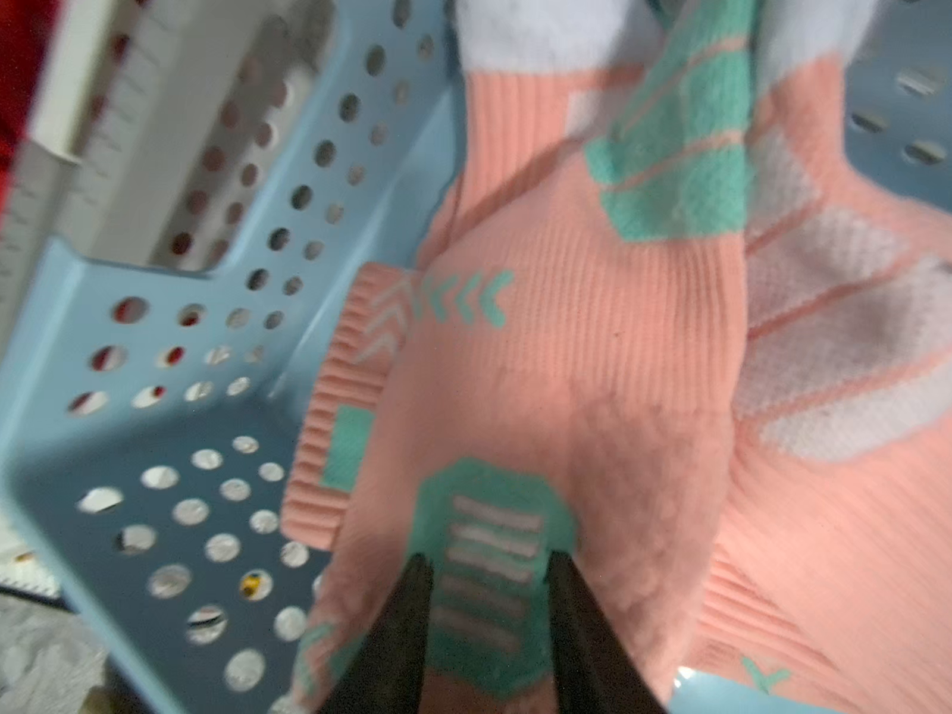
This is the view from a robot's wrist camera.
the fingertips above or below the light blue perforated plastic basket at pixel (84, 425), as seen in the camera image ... below
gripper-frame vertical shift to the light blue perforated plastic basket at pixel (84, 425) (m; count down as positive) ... -0.021
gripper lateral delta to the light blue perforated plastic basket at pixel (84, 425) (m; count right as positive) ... -0.115
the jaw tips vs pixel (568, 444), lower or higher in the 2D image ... lower
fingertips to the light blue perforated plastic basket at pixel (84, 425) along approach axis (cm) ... 2.7
